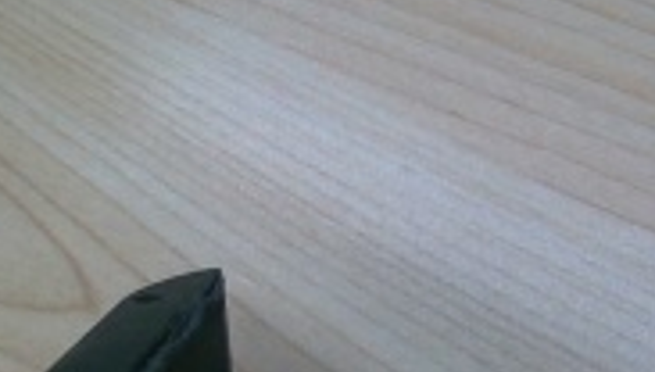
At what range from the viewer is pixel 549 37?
13.6 cm

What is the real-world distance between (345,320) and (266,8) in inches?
2.56

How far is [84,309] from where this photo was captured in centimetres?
11.6

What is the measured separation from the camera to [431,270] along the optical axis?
0.112m

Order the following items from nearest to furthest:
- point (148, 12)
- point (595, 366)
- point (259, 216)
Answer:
point (595, 366), point (259, 216), point (148, 12)

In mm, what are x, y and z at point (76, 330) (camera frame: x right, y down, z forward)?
(-35, 21, 114)

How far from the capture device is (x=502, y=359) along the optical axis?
10.3 centimetres

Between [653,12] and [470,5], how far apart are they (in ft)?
0.108

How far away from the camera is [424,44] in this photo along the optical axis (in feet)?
0.453

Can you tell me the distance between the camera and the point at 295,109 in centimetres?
13.3

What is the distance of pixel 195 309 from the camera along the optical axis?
0.081 m

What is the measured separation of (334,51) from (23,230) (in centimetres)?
5.8

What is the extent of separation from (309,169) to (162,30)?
0.139 ft

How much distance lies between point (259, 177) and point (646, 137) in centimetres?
6.2

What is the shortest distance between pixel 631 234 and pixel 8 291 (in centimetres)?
9.2

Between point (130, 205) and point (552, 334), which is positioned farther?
point (130, 205)

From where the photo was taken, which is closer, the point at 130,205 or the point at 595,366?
the point at 595,366

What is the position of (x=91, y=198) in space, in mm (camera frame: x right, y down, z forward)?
(-36, 2, 128)

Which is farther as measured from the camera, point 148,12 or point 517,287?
point 148,12

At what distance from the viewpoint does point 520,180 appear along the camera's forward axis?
0.119 metres

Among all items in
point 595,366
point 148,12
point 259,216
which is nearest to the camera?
point 595,366

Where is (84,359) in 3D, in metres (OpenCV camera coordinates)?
(-0.021, 0.016, 0.072)

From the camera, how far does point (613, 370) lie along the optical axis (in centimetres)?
10.0
